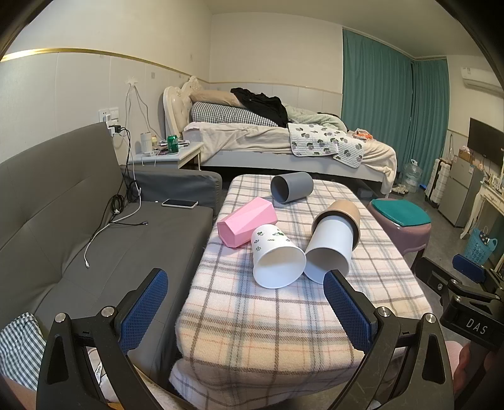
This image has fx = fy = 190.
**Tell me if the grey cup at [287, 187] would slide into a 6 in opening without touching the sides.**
Yes.

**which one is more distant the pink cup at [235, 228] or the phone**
The phone.

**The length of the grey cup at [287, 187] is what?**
4.5 in.

